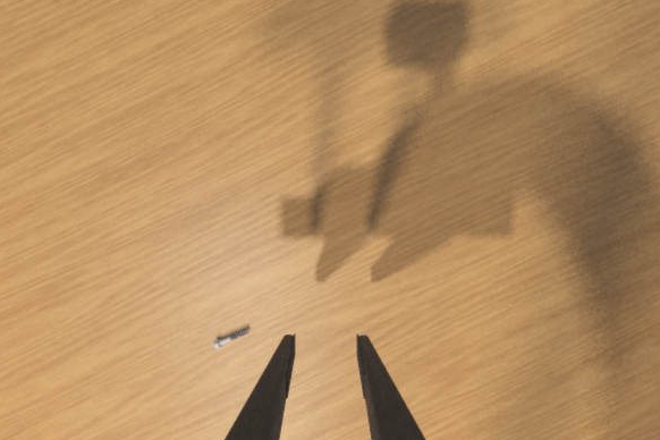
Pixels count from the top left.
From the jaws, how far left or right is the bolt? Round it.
left 0.06 m
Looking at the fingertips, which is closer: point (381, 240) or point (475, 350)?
point (381, 240)
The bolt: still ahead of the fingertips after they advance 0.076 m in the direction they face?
no
